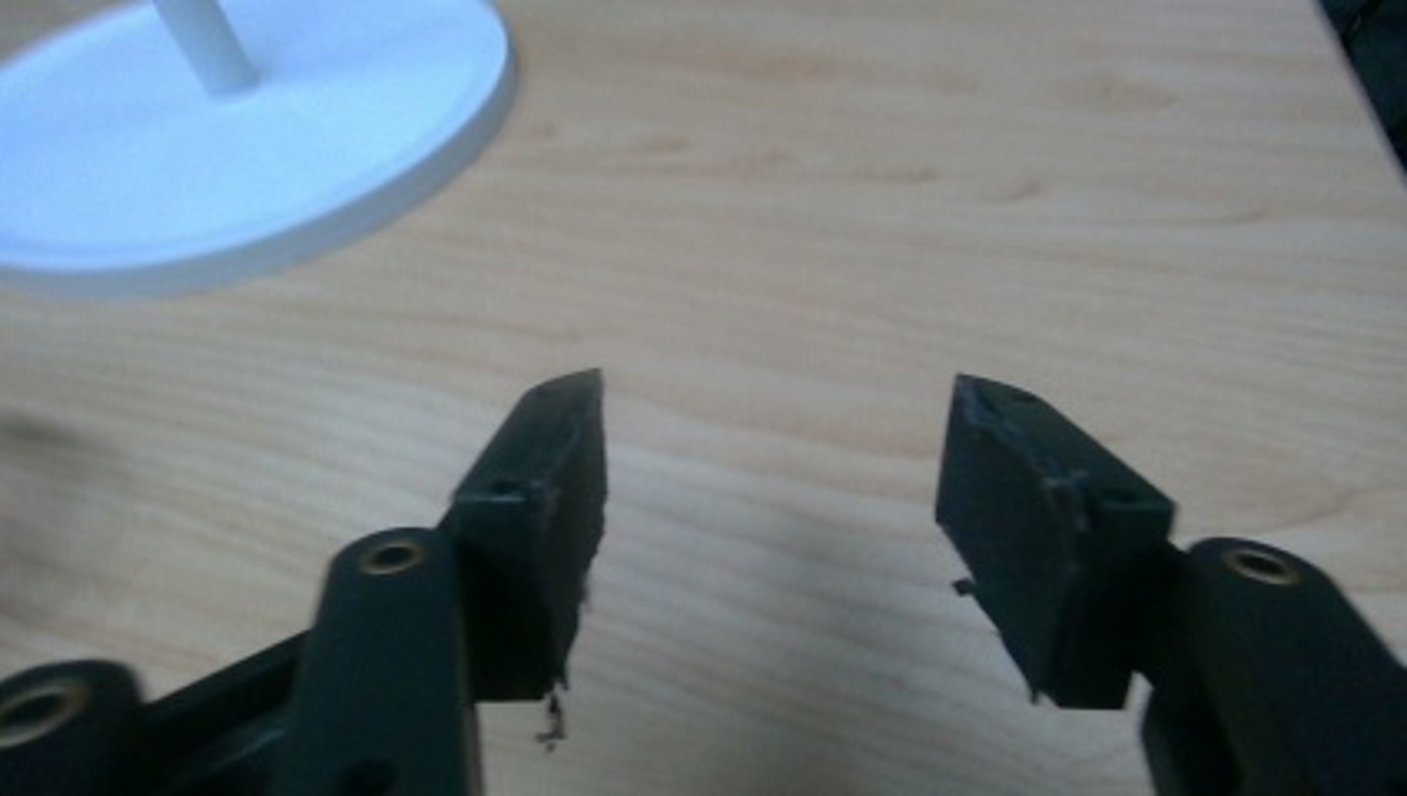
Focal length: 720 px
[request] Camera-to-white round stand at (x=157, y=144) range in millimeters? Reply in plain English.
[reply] 254 mm or so.
